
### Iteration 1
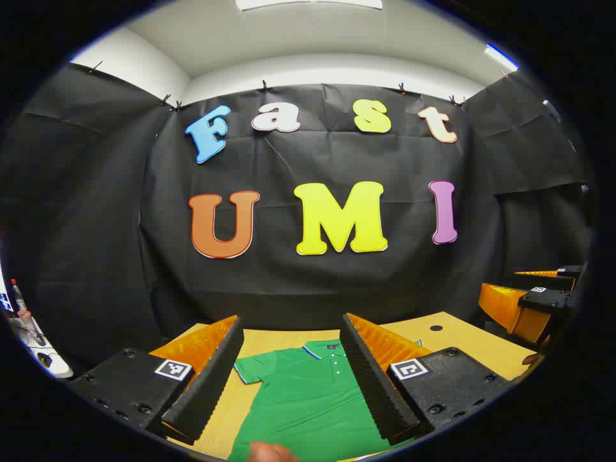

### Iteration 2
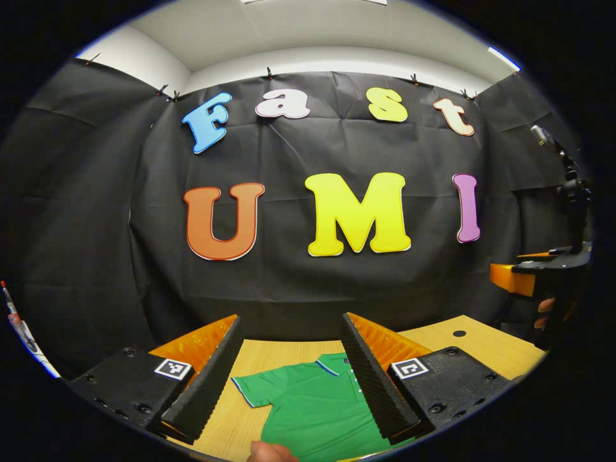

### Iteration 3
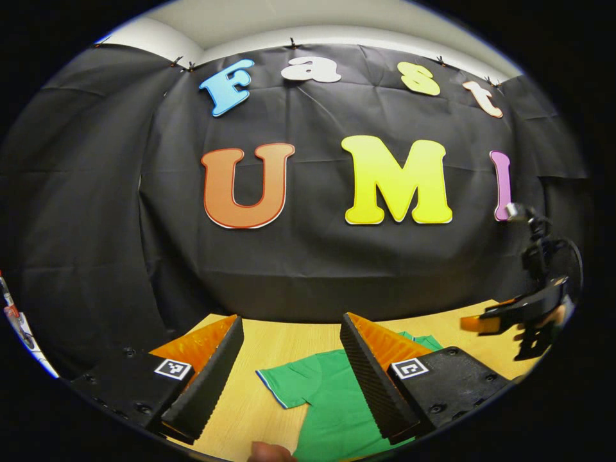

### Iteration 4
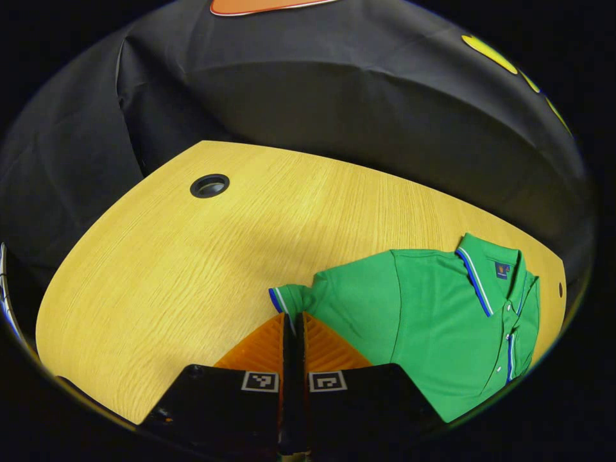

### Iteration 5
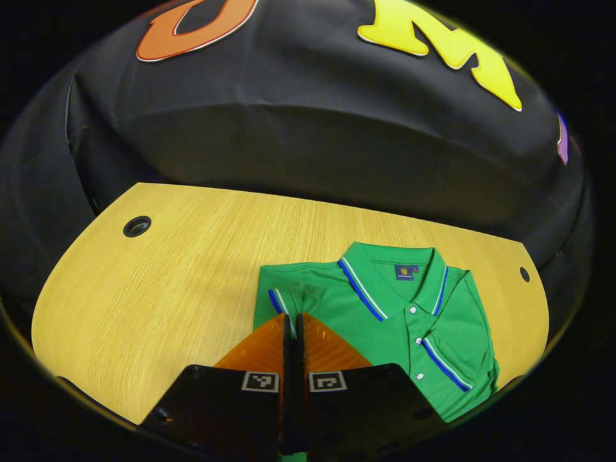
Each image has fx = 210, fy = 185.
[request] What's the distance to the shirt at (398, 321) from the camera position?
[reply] around 18.2 cm
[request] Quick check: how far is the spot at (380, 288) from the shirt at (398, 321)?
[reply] around 4.8 cm
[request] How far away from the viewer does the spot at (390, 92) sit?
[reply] around 20.0 cm
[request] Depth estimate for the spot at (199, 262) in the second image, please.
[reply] around 62.7 cm
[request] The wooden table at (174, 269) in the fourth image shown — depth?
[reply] around 14.6 cm
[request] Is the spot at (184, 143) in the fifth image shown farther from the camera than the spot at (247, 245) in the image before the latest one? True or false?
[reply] true
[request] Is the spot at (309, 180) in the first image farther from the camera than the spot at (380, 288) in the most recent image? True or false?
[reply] true
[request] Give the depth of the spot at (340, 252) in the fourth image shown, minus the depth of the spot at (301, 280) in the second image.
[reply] -43.5 cm
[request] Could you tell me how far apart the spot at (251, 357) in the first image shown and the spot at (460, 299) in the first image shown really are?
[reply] around 80.8 cm
